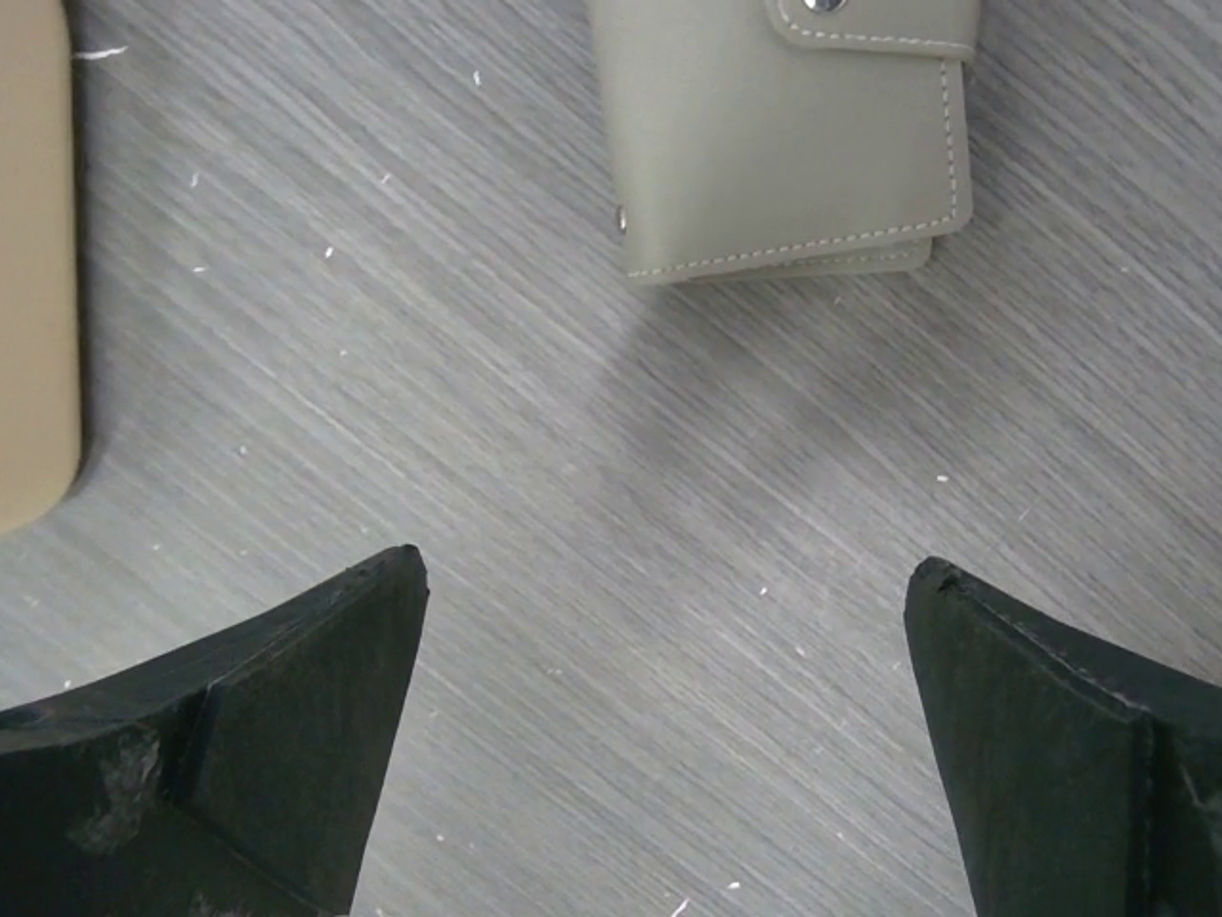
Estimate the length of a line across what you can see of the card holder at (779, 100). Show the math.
Actual span ≈ 7.8 cm
Edge pixels: (610, 142), (967, 142)
Apparent span = 967 - 610 = 357 px
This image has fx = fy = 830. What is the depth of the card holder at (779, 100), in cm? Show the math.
Depth = focal length · actual span / apparent span = 830 · 7.8 / 357 = 18.1 cm
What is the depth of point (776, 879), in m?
0.26
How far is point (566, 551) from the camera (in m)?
0.24
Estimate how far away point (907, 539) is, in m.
0.22
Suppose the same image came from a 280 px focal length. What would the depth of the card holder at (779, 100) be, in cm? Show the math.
Depth = focal length · actual span / apparent span = 280 · 7.8 / 357 = 6.1 cm
